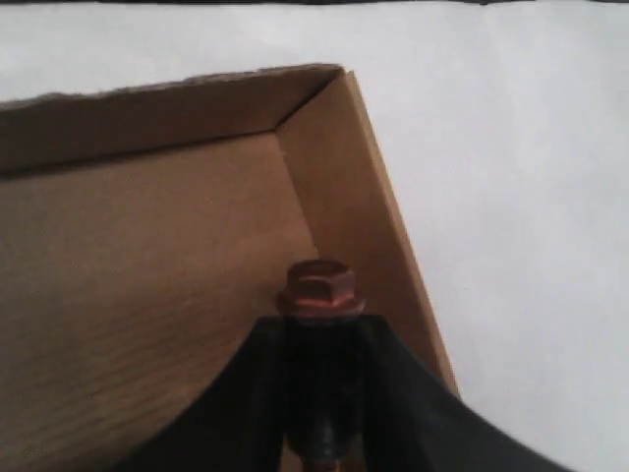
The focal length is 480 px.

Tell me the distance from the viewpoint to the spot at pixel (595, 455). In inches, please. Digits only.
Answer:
10.3
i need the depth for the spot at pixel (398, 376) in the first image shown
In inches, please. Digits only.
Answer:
3.4
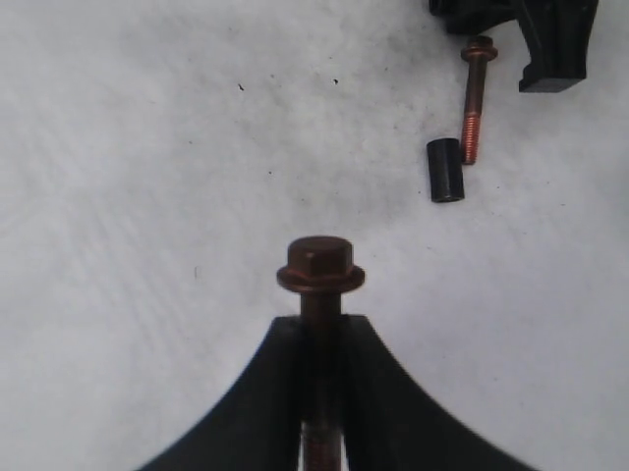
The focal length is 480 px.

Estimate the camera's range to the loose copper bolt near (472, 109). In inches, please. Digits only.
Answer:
11.0
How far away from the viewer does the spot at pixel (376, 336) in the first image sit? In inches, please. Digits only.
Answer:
4.0
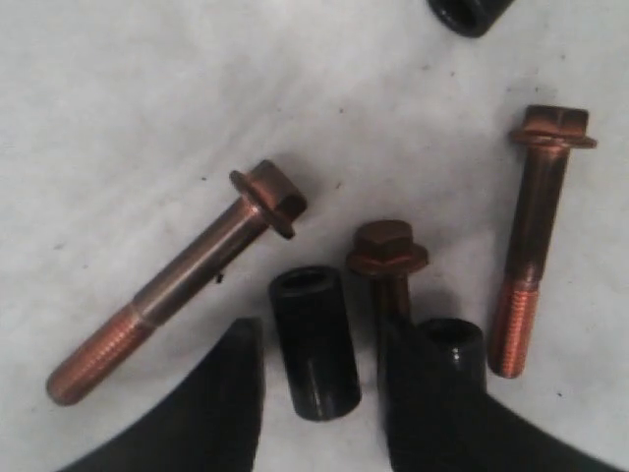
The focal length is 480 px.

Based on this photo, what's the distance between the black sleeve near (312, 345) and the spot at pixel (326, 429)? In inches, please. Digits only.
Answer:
1.4
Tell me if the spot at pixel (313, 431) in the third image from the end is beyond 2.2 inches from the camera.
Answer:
Yes.
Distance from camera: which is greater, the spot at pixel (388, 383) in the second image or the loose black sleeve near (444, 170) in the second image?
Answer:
loose black sleeve near (444, 170) in the second image
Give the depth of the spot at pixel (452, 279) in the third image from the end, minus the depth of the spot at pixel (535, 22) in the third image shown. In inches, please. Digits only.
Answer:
4.4
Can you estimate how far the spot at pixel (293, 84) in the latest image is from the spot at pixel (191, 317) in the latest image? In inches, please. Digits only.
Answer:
2.4
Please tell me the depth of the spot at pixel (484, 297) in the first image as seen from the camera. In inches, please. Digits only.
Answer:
9.6
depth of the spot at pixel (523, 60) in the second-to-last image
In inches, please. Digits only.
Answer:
11.8
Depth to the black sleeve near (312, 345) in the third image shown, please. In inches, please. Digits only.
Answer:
4.4
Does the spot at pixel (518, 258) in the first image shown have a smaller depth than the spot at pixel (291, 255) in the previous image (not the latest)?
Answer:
No.
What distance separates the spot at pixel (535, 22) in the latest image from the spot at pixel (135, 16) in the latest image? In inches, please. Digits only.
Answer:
3.8
